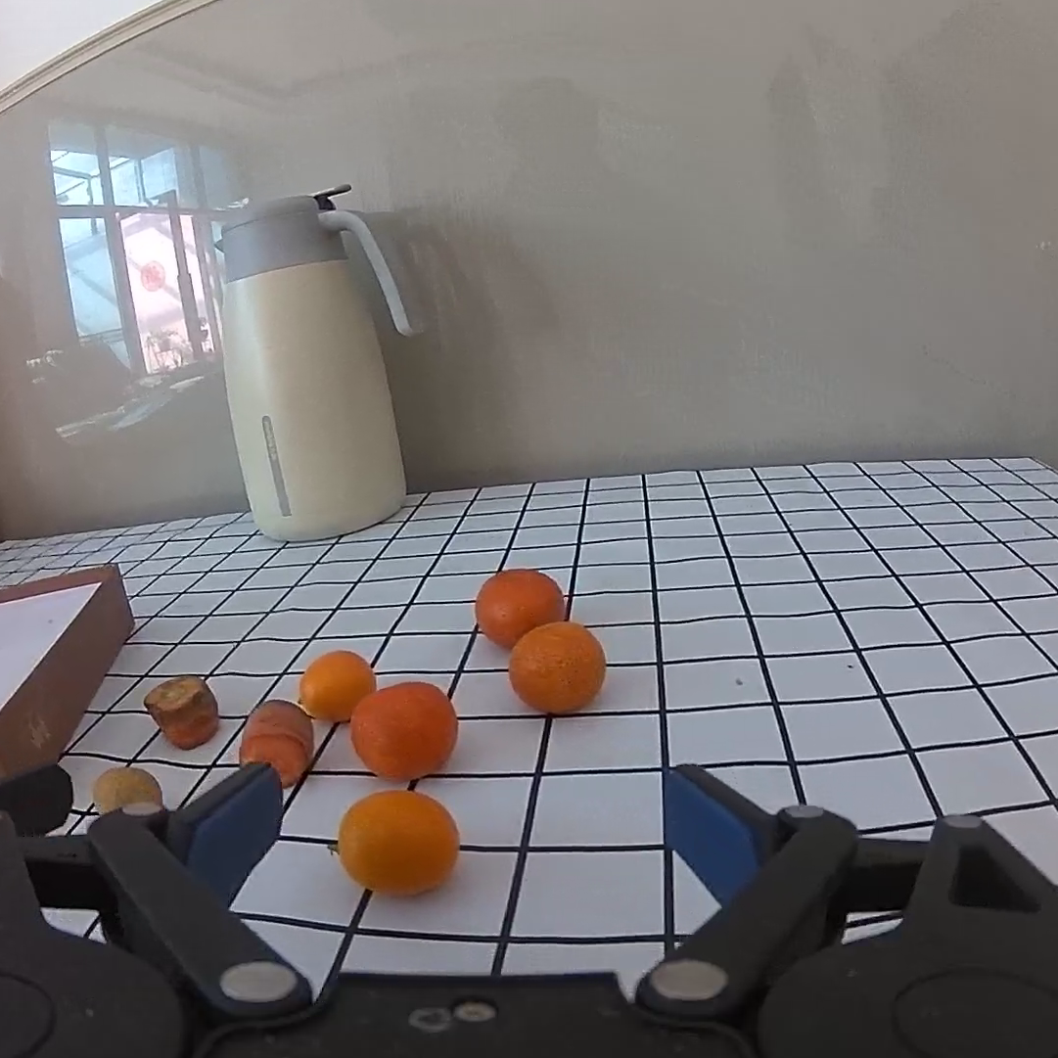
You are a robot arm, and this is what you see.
Can you tell how far the orange fruit near column 404, row 724 is from the camera? Tell me briefly.
Around 259 mm.
For a two-finger grasp, how wide is the orange fruit near column 404, row 724? Answer in a sentence.
That'd be about 40 mm.
